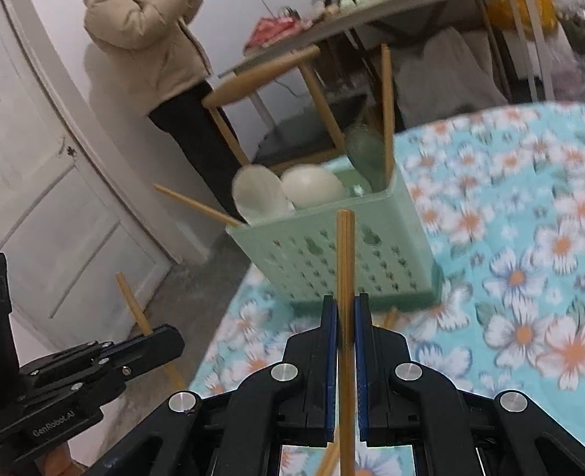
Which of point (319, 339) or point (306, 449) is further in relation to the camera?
point (306, 449)

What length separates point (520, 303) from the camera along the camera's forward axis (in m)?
0.245

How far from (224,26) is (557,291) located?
2297mm

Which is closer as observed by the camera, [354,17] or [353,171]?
[353,171]

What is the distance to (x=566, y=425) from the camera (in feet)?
0.498

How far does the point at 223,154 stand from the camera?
131.4cm

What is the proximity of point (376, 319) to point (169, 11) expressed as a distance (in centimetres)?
114.3

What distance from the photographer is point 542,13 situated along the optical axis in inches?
41.94

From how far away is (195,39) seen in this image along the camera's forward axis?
115.9 centimetres

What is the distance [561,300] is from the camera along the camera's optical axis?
219 millimetres

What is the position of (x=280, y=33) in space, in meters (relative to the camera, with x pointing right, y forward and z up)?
(-0.079, 1.159, 0.808)

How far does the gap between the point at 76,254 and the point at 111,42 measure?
3.196 feet

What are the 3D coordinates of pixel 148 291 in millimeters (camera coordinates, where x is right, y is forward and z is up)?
(-798, 1707, -293)

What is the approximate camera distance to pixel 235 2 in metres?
1.944

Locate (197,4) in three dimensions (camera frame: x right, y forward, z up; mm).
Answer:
(-447, 1119, 960)

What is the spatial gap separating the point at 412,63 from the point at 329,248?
4.286ft

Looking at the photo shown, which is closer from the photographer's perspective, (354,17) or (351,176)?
(351,176)

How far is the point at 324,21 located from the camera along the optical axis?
94.5 cm

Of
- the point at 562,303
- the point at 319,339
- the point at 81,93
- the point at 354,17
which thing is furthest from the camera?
the point at 81,93

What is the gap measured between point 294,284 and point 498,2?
187.6 centimetres

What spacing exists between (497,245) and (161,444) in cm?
34.2

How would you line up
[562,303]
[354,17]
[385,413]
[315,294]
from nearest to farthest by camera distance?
1. [385,413]
2. [562,303]
3. [315,294]
4. [354,17]

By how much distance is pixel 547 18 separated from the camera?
3.478ft
